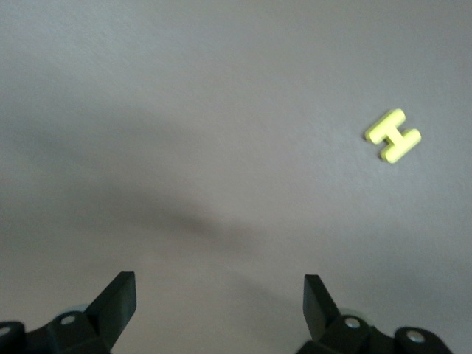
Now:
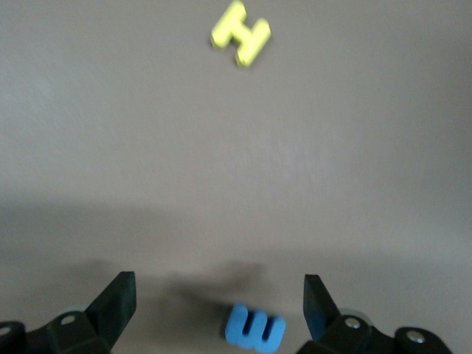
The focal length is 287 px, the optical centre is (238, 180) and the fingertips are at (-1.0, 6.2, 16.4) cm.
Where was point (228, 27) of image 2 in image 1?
[384, 130]
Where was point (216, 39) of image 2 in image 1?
[372, 139]
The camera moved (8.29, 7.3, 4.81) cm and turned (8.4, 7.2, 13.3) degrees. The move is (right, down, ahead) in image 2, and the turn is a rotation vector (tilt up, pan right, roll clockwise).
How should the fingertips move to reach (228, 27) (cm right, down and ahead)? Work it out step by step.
In image 1: (384, 130)
Lens distortion: small
Corrected for the turn = (384, 130) rotated by (-8.4, -7.2, -13.3) degrees = (329, 148)
Parallax in y = 148 - 27 = 121 px
Pixels from centre = 148 - 180 = -32 px
Depth = (focal length * move down - pixels from centre * move ahead) / parallax = (287 * 7.3 - (-32) * 4.81) / 121 = (2095.1 - (-153.92)) / 121 = 2249.02 / 121 = 18.6 cm
Right of the camera = (x - centre x) * depth / focal length = (228 - 238) * 18.6 / 287 = -0.6 cm
Down from the camera = (y - centre y) * depth / focal length = (27 - 180) * 18.6 / 287 = -9.9 cm
From the fingertips = (right, down, depth) - fingertips = (-0.6, -9.9, 18.6) - (-1.0, 6.2, 16.4) = (0.4, -16.1, 2.2) cm
If I closed now, would that point be between the fingertips? no
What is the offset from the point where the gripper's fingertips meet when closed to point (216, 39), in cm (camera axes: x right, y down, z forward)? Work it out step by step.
In image 1: (372, 139)
Lens distortion: small
Corrected for the turn = (372, 139) rotated by (-8.4, -7.2, -13.3) degrees = (321, 158)
Parallax in y = 158 - 39 = 119 px
Pixels from centre = 158 - 180 = -22 px
Depth = (focal length * move down - pixels from centre * move ahead) / parallax = (287 * 7.3 - (-22) * 4.81) / 119 = (2095.1 - (-105.82)) / 119 = 2200.92 / 119 = 18.5 cm
Right of the camera = (x - centre x) * depth / focal length = (216 - 238) * 18.5 / 287 = -1.4 cm
Down from the camera = (y - centre y) * depth / focal length = (39 - 180) * 18.5 / 287 = -9.1 cm
From the fingertips = (right, down, depth) - fingertips = (-1.4, -9.1, 18.5) - (-1.0, 6.2, 16.4) = (-0.4, -15.3, 2.1) cm
If I closed now, would that point be between the fingertips? no
